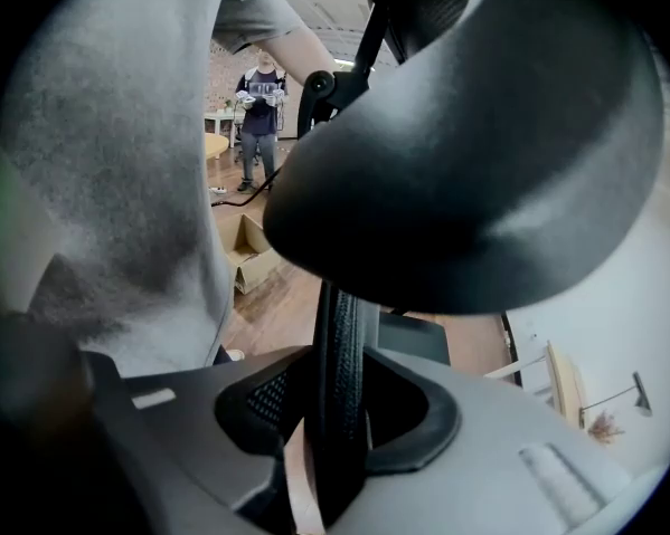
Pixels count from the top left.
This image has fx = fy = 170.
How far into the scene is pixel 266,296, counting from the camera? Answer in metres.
1.050 metres.

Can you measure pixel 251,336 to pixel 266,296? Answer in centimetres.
My estimate is 27.8 centimetres.

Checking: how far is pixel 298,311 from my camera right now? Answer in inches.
Looks like 41.4 inches.

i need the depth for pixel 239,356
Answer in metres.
About 0.748 metres.

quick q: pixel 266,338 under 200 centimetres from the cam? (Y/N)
Y.

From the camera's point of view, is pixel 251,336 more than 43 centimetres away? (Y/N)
Y.

